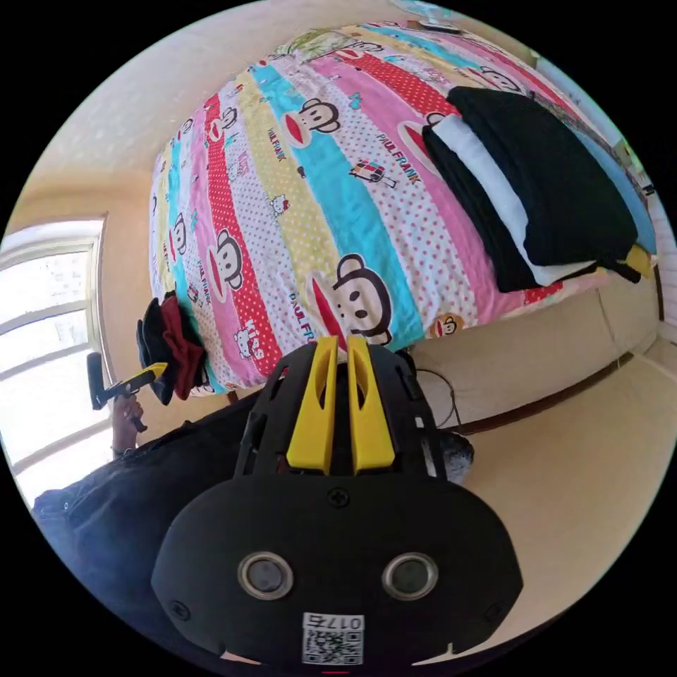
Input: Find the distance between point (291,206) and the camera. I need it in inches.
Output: About 15.0 in from the camera.
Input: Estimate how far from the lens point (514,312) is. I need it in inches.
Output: 11.1 in.
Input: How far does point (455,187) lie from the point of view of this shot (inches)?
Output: The camera is 9.9 in from point (455,187).
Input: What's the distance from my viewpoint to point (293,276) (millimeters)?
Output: I'd estimate 408 mm.
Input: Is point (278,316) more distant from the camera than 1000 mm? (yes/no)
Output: No.
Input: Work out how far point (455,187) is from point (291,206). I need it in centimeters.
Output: ~34.5 cm
